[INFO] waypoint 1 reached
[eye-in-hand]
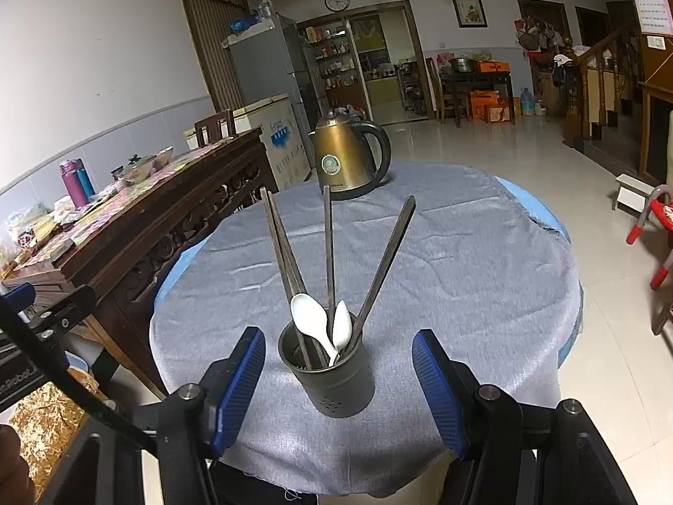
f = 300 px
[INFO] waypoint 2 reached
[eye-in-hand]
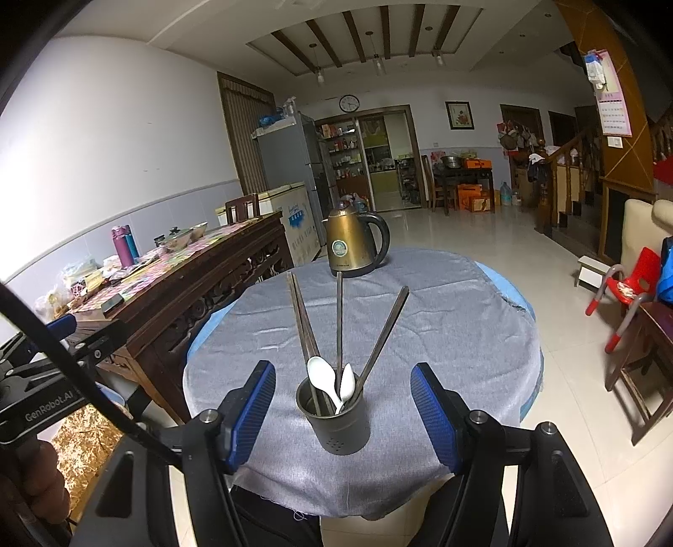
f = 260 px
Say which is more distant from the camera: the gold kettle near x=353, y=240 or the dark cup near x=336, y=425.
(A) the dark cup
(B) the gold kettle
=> B
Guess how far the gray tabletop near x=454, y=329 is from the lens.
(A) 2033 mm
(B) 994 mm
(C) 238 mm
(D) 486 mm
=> D
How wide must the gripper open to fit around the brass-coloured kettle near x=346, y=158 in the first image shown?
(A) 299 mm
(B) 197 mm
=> B
